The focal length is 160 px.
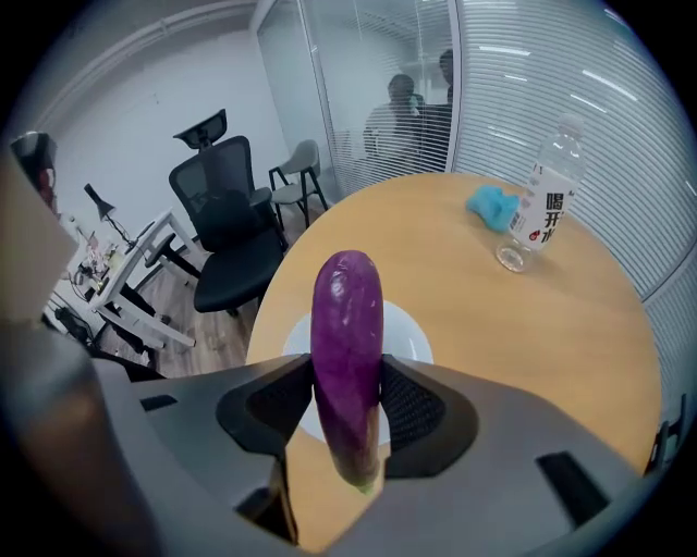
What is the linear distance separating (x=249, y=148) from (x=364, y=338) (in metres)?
1.106

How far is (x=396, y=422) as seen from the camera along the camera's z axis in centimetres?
6.9

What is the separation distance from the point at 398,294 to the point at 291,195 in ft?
4.694

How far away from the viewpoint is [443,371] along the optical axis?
0.063 m

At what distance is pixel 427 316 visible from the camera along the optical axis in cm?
17.9

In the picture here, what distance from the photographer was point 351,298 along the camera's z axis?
8.6 cm

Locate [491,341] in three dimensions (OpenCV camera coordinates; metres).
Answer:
(0.164, 0.074, 0.145)

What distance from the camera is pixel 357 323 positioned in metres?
0.084

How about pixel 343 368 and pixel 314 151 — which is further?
pixel 314 151

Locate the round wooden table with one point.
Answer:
[533,337]

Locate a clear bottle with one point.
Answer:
[547,201]

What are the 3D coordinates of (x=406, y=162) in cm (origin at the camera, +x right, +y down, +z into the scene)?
(33.4, -64.9, 80.0)

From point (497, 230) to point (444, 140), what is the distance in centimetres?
63.5

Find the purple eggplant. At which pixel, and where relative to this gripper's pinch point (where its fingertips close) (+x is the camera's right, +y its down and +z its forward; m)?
(349,358), offset (0.007, -0.010, -0.025)

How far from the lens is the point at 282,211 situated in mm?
2087

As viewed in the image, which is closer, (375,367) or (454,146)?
(375,367)

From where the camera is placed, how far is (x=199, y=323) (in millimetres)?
1097

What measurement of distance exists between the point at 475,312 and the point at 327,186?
1.873 meters

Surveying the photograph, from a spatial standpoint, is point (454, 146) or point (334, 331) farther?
point (454, 146)

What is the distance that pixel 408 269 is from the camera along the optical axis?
228 millimetres

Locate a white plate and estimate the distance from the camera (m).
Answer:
[411, 327], 0.165 m
